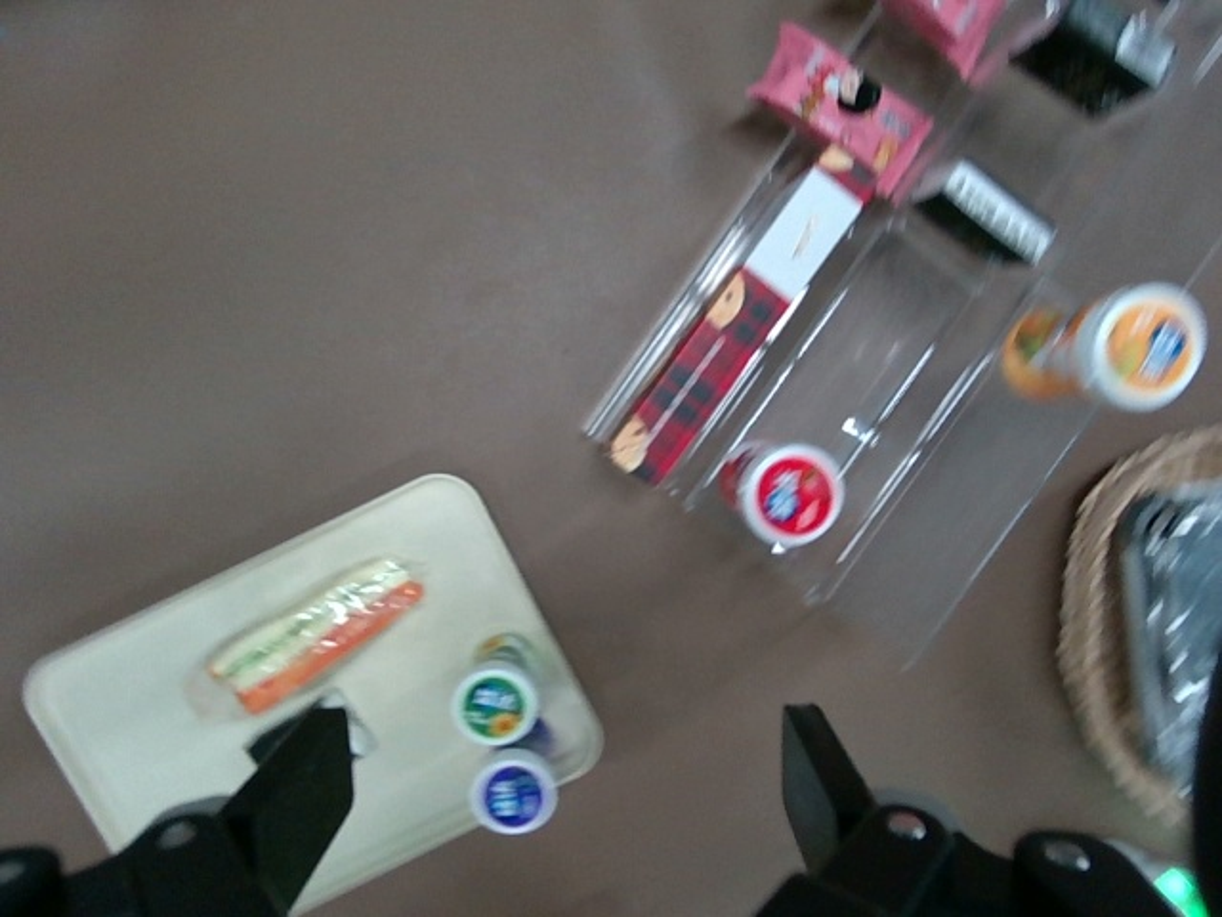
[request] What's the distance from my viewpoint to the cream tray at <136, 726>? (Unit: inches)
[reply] About 22.3 in from the camera.
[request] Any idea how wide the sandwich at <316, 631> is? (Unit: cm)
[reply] I'd put it at 4.8 cm.
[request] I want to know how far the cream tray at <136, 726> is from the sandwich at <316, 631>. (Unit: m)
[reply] It's about 0.201 m.
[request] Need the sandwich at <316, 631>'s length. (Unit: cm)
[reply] It's about 14.4 cm long.
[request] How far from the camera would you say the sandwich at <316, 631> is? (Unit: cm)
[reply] Estimated at 50.2 cm.
